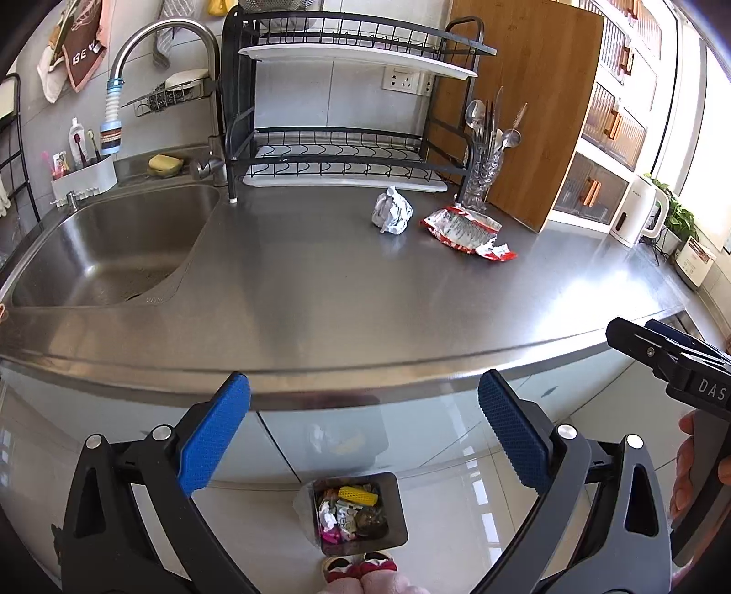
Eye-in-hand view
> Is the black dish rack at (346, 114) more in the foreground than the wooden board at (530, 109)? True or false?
false
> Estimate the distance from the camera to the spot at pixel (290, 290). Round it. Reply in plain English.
Its depth is about 28 cm.
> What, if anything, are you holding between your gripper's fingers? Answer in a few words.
Nothing
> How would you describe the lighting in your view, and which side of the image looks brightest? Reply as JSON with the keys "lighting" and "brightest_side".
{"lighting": "bright", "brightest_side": "right"}
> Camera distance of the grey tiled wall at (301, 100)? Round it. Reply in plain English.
I'd say 51 cm.
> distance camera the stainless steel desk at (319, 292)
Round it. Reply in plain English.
The stainless steel desk at (319, 292) sits about 29 cm away.
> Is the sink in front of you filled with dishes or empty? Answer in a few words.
Empty of dishes
